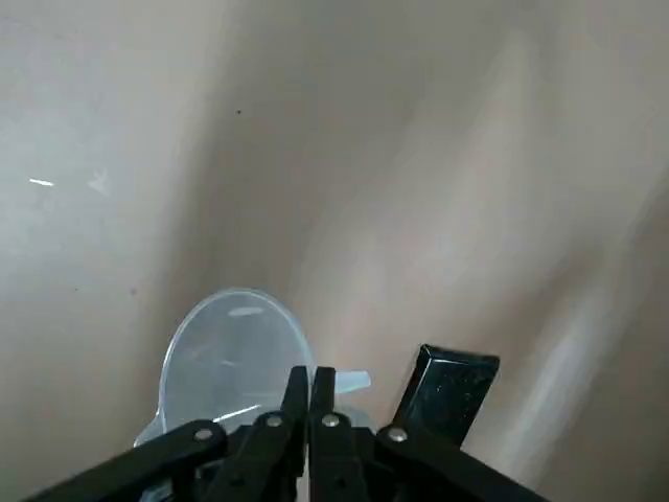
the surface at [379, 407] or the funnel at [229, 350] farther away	the surface at [379, 407]
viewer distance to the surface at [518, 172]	49 cm
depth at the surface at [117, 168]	36 cm
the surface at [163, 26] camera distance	34 cm
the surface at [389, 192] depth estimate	45 cm
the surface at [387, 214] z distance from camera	46 cm
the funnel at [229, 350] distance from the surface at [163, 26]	29 cm
